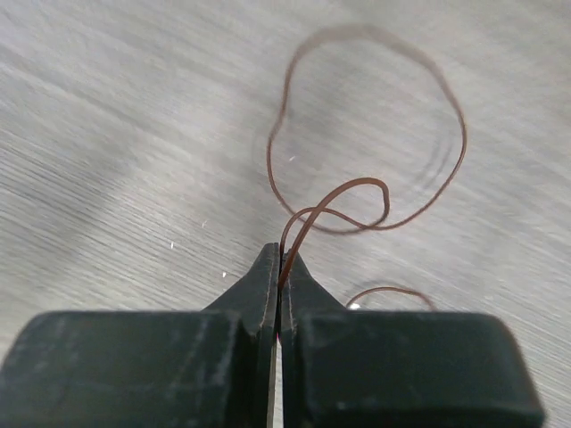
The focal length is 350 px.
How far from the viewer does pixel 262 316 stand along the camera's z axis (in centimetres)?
7.7

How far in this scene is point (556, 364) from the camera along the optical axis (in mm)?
215

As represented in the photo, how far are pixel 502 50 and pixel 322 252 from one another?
14.8cm

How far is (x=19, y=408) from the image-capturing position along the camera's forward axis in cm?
2.9

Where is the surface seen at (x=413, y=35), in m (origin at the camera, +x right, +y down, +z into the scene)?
(0.068, -0.096, 0.186)

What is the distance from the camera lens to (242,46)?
7.31 inches

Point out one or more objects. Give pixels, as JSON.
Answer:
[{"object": "thin red-brown cable", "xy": [464, 146]}]

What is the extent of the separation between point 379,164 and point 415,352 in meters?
0.17

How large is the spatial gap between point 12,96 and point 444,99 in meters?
0.24

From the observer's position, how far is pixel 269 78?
0.19 metres

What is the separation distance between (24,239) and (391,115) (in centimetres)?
21.9

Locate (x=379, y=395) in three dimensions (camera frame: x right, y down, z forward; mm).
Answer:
(8, 16, 30)

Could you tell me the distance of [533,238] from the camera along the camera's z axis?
0.20 m

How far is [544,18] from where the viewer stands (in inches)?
7.33

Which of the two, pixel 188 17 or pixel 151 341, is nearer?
pixel 151 341

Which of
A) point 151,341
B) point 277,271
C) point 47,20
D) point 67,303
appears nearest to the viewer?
point 151,341

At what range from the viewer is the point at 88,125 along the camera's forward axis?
0.19m

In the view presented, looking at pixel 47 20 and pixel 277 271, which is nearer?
pixel 277 271
